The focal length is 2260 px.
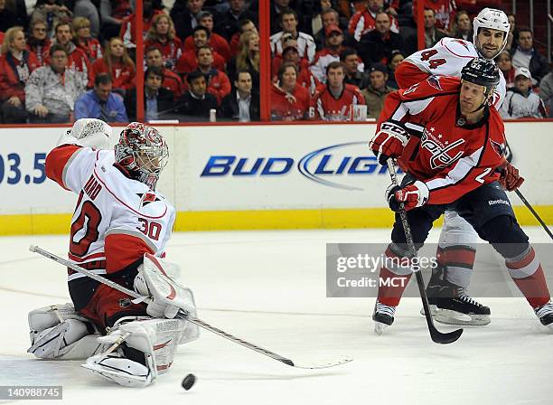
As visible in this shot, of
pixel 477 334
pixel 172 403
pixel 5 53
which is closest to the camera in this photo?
pixel 172 403

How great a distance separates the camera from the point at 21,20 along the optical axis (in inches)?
672

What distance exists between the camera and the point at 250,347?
762 cm

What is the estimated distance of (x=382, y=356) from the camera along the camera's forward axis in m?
8.20

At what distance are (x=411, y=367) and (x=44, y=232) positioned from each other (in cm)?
896

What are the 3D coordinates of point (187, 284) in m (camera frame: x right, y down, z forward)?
(-0.47, 0.43, 12.01)

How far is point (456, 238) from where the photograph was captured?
10.1 meters

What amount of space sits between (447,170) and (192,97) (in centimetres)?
794

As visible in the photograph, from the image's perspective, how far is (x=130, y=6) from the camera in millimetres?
17453

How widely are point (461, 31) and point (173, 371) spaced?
10.7 metres

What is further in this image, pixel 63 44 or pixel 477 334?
pixel 63 44

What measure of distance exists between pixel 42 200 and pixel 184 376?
9055 millimetres

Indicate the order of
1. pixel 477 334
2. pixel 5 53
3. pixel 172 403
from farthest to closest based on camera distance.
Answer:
pixel 5 53, pixel 477 334, pixel 172 403

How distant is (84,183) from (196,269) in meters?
5.22

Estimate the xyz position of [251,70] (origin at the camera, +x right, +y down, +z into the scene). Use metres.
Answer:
(-0.19, -1.01, 17.22)

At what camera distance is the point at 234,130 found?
1678 cm

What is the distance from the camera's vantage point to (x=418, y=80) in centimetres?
973

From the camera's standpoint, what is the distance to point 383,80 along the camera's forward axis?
1736 centimetres

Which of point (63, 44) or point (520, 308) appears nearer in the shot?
point (520, 308)

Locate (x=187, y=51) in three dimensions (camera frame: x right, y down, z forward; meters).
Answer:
(-0.68, -1.14, 17.19)

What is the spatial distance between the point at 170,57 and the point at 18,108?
51.0 inches

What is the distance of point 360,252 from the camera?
1394cm

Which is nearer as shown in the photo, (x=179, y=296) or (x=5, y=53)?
(x=179, y=296)
